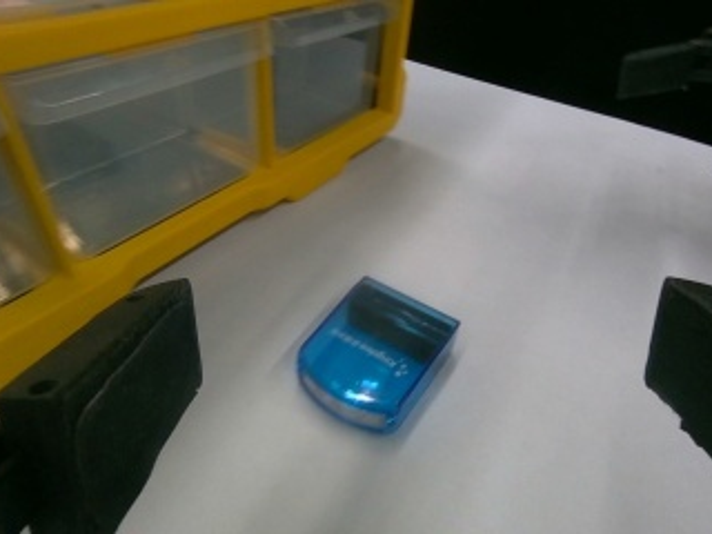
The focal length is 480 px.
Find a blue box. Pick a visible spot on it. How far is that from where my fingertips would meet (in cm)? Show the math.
Where the fingertips would meet: pixel (412, 299), depth ~ 11.4 cm
Blue box: pixel (377, 350), depth ~ 19.9 cm
Forward = object depth - fingertip depth = 19.9 - 11.4 = 8.5 cm
Right of the fingertips ~ -0.7 cm
Down from the fingertips ~ 2.7 cm
Total distance = sqrt(forward**2 + right**2 + down**2) = sqrt(8.5**2 + (-0.7)**2 + 2.7**2) = 8.9 cm
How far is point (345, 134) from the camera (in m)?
0.330
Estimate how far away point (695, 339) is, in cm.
8.0
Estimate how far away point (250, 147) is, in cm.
27.2
